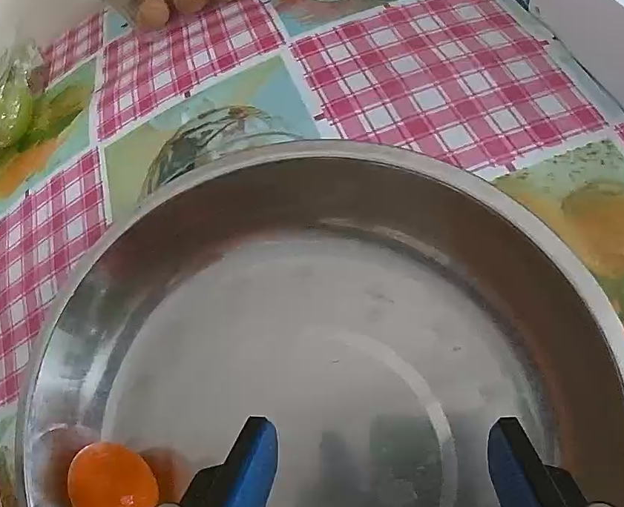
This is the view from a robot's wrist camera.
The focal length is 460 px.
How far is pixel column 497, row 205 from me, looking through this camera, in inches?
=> Around 5.4 in.
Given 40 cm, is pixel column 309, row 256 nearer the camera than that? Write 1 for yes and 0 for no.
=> 1
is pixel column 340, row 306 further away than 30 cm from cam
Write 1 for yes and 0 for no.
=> 0
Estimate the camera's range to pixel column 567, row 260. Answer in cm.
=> Maybe 12.3 cm.
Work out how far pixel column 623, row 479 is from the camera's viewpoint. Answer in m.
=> Around 0.095 m.
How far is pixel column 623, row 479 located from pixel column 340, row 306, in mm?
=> Looks like 115 mm.
